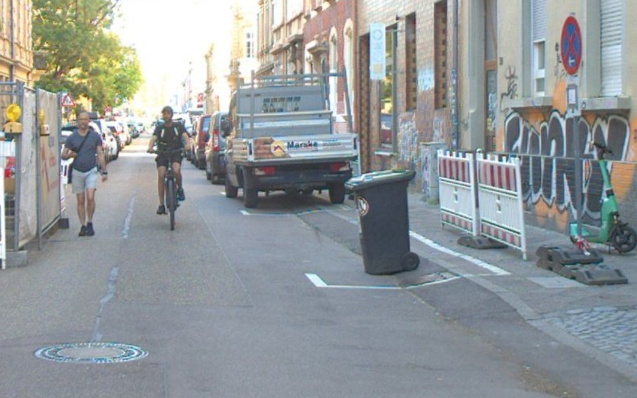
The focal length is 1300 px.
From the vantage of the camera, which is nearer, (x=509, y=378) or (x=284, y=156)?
(x=509, y=378)

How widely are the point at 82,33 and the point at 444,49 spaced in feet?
182

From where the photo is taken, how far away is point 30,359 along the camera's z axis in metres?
8.44

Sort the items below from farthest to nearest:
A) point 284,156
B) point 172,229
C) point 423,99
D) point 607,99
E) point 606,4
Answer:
point 423,99
point 284,156
point 172,229
point 606,4
point 607,99

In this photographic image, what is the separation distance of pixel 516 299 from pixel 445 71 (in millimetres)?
14581

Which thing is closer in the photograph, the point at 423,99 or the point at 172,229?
the point at 172,229

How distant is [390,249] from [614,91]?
4.03 m

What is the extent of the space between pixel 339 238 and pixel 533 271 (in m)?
5.56

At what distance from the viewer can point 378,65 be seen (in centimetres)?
2914

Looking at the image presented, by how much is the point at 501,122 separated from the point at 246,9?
5057cm

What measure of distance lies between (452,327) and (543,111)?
335 inches

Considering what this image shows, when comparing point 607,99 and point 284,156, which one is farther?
point 284,156

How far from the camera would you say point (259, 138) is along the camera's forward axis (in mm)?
23995

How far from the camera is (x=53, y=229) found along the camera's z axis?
18584 millimetres

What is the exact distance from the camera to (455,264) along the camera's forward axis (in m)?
14.3

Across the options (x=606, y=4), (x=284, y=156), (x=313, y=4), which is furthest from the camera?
(x=313, y=4)

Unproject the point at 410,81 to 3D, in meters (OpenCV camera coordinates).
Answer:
(2.02, -2.47, 28.70)

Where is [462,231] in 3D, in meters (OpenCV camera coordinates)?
(1.98, 0.42, 18.11)

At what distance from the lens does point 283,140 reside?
24102mm

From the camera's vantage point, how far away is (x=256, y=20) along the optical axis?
68430 mm

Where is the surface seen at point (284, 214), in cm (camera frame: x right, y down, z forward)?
(-62, 27, 2348)

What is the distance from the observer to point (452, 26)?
930 inches

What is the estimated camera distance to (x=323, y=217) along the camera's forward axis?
2184 centimetres
